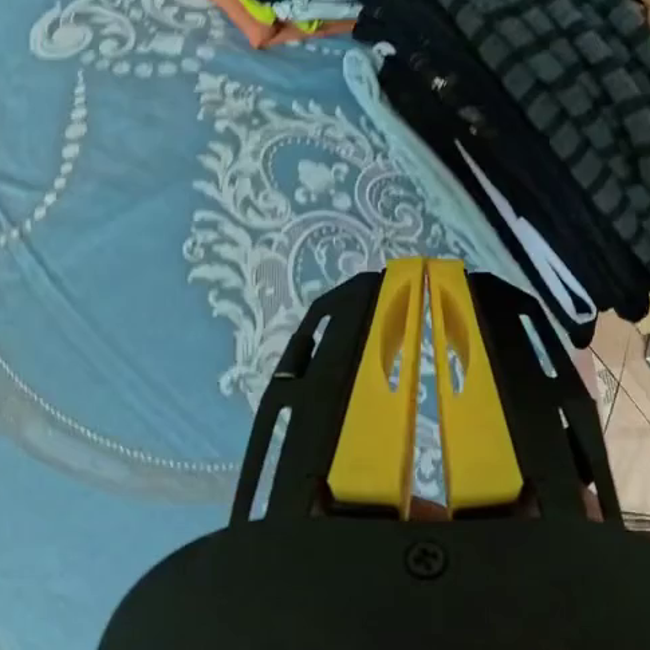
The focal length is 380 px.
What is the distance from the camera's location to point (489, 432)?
6.9 centimetres

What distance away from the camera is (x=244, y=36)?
1.517 ft

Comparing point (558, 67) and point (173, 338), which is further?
point (173, 338)

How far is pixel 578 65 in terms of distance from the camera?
0.202 m

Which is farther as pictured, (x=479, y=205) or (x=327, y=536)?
(x=479, y=205)

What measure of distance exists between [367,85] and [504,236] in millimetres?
265

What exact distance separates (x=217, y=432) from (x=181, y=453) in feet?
0.125

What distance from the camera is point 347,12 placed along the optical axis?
46.6 cm

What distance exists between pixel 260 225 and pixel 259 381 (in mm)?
161

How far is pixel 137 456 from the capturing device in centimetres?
31.2

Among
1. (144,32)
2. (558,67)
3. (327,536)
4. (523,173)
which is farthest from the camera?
(144,32)

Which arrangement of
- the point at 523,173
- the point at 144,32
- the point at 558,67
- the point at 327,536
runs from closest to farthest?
the point at 327,536
the point at 558,67
the point at 523,173
the point at 144,32

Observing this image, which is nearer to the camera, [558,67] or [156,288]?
[558,67]

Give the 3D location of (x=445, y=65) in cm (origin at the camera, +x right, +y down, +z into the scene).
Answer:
(11.5, -27.4, 32.3)

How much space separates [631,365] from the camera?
5.476ft

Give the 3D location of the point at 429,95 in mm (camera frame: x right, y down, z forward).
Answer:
(109, -262, 370)

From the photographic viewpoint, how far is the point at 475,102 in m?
0.322

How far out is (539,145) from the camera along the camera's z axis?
11.59 inches

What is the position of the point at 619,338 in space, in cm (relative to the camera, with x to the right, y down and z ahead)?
(162.1, 12.4, 167.9)

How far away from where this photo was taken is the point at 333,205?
43.2 cm

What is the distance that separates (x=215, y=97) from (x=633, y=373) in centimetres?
231.1

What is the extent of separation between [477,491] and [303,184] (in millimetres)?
417

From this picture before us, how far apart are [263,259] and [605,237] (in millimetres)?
362
